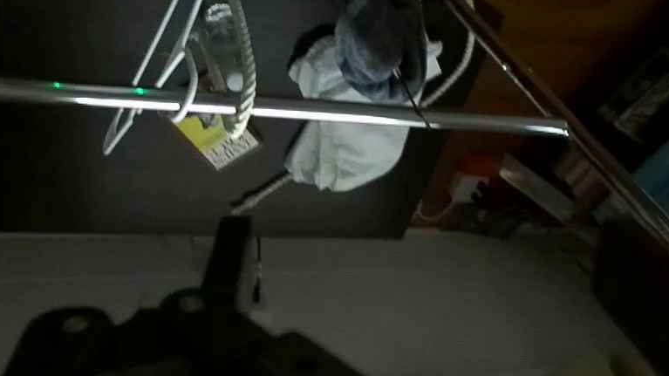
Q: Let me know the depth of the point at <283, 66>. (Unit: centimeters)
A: 109.2
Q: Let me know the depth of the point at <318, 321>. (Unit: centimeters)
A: 166.1
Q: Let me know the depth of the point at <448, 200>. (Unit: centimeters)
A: 207.0
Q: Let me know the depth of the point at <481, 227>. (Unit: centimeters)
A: 214.7
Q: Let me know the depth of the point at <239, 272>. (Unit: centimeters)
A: 12.9
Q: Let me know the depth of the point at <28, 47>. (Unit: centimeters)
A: 94.4
